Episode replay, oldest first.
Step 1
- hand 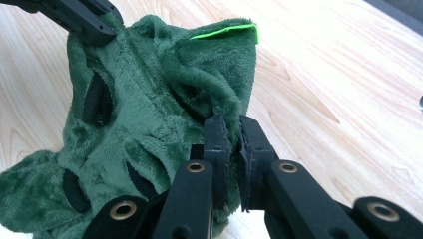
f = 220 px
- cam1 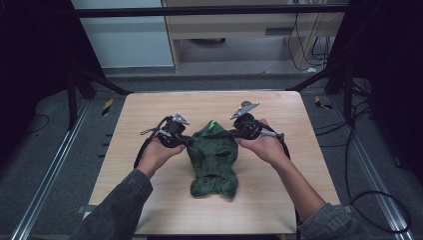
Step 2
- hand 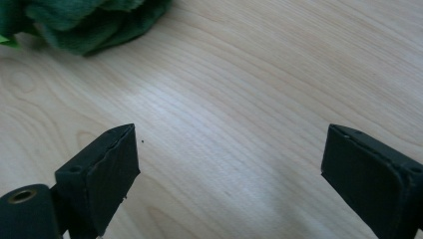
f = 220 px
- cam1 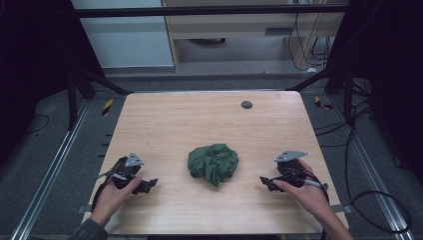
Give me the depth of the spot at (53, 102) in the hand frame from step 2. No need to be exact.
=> Roughly 6 in.
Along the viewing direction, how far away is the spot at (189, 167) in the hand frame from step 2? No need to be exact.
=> It's roughly 5 in from the lens.
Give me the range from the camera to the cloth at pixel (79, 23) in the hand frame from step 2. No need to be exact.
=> Roughly 5 in.
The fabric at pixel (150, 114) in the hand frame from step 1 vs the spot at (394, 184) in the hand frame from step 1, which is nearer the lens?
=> The fabric at pixel (150, 114) in the hand frame from step 1 is the nearer one.
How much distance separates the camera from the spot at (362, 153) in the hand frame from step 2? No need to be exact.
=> Around 3 in.
